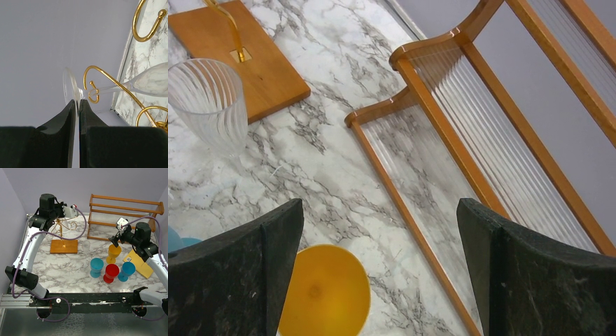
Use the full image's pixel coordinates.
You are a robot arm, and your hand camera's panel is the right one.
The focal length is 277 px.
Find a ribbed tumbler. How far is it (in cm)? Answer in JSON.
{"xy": [207, 101], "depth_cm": 25.0}
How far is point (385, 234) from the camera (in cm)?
43.3
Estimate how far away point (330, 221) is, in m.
0.412
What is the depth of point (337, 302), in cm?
29.4
